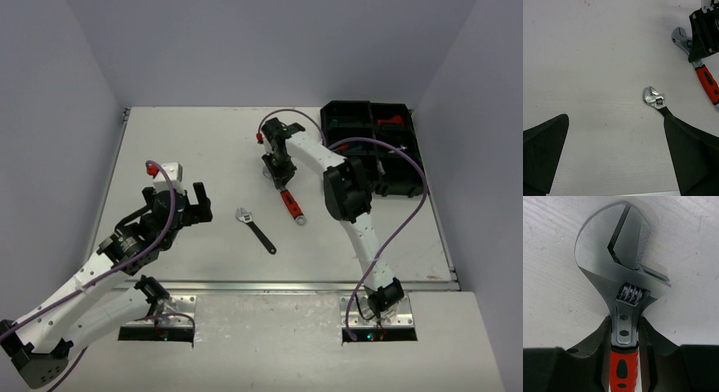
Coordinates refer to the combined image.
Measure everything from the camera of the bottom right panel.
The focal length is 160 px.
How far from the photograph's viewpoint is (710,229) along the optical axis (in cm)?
9.7

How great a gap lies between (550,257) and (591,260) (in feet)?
0.123

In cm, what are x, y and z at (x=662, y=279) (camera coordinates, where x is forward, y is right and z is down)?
(11.0, 2.9, -1.0)

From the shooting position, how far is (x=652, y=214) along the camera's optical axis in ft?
0.311

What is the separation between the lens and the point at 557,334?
169mm

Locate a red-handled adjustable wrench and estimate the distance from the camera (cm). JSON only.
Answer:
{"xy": [625, 294], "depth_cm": 11.5}

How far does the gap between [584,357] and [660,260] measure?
0.279 ft

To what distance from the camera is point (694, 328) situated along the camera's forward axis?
152 mm

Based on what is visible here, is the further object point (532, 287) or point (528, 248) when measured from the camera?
point (532, 287)

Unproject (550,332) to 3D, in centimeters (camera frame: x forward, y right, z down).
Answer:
(16.8, -7.3, 4.0)

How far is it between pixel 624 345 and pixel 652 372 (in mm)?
95

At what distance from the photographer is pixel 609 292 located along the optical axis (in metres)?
0.116

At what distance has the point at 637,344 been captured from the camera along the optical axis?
159 mm

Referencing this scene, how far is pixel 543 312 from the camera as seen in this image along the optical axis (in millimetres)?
151

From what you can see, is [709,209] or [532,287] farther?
[532,287]

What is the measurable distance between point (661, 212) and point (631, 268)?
37mm

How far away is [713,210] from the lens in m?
0.091

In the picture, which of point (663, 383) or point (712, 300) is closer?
point (663, 383)
